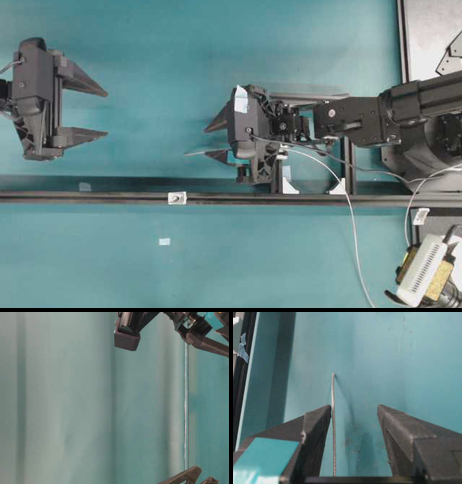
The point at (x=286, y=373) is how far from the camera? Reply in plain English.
The picture puts the point at (x=286, y=373) at a depth of 200mm.
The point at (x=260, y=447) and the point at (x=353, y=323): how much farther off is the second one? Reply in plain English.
The range offset of the point at (x=353, y=323) beyond the point at (x=260, y=447) is 133mm.
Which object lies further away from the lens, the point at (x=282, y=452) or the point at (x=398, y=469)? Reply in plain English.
Comparing how far the point at (x=282, y=452) and the point at (x=398, y=469) are from the camera, the farther is the point at (x=398, y=469).
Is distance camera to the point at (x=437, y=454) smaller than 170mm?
yes
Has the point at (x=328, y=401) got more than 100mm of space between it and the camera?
yes
